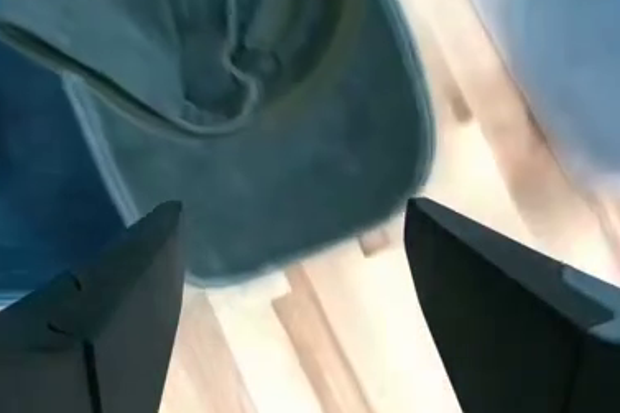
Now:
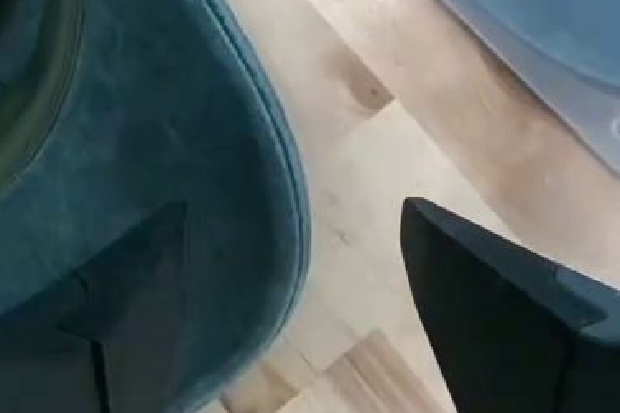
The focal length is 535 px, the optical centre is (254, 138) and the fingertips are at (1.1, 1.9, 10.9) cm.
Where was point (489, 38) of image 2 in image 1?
[530, 99]
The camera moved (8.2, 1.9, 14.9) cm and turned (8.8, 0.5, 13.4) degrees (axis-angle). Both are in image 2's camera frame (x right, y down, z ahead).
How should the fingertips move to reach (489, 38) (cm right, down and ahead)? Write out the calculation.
In image 1: (530, 99)
Lens distortion: small
Corrected for the turn = (530, 99) rotated by (-8.8, -0.5, -13.4) degrees = (515, 119)
Shift in y = 119 - 38 = 81 px
Pixels from centre = 119 - 138 = -19 px
Depth = (focal length * move down - pixels from centre * move ahead) / shift = (535 * 1.9 - (-19) * 14.9) / 81 = (1016.5 - (-283.1)) / 81 = 1299.6 / 81 = 16.0 cm
Right of the camera = (x - centre x) * depth / focal length = (489 - 254) * 16.0 / 535 = 7.0 cm
Down from the camera = (y - centre y) * depth / focal length = (38 - 138) * 16.0 / 535 = -3.0 cm
Offset = (right, down, depth) - fingertips = (7.0, -3.0, 16.0) - (1.1, 1.9, 10.9) = (5.9, -4.9, 5.1) cm
Would closing now pinch that exact spot? no
